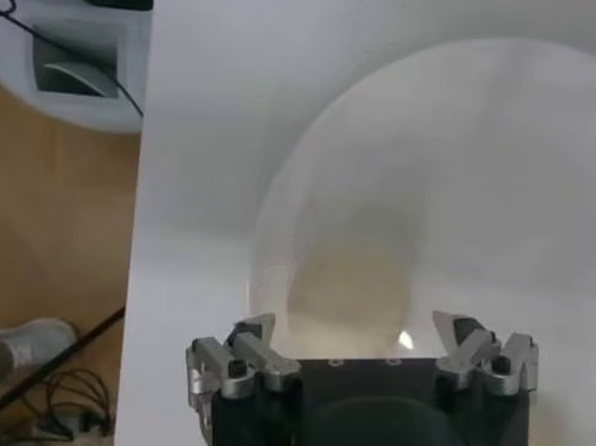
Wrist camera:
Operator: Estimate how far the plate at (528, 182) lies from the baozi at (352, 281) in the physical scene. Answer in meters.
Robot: 0.129 meters
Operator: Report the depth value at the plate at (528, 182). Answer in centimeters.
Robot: 24.2 centimeters
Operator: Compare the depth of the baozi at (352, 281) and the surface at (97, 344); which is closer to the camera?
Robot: The baozi at (352, 281)
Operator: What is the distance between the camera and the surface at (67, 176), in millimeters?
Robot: 1103 millimeters
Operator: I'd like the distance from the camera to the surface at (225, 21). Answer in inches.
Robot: 10.7 inches
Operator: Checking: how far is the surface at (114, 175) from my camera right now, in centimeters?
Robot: 108.6 centimeters
